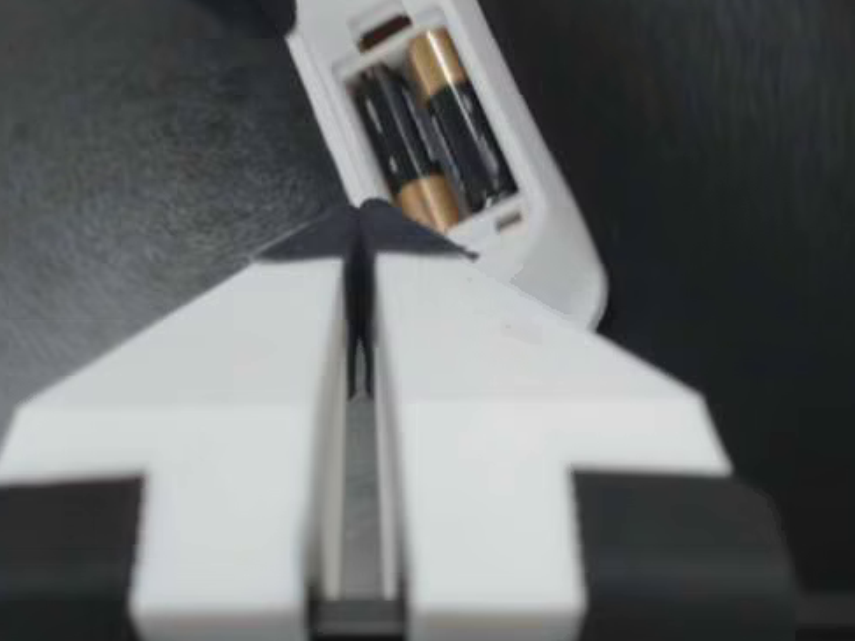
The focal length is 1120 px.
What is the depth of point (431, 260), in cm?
10.0
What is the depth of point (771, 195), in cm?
25.9
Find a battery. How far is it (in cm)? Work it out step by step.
Location: (390, 116)
Edges: (379, 161), (428, 140)
Size in the image = √((428 − 379)² + (161 − 140)²) = 53 px
Real size ≈ 1.3 cm
Distance = focal length × real size ÷ size in the image = 1120 × 1.3 ÷ 53 = 27.5 cm
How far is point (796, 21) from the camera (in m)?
0.266
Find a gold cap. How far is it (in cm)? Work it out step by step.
Location: (434, 58)
Edges: (412, 72), (457, 53)
Size in the image = √((457 − 412)² + (72 − 53)²) = 49 px
Real size ≈ 1.2 cm
Distance = focal length × real size ÷ size in the image = 1120 × 1.2 ÷ 49 = 27.4 cm
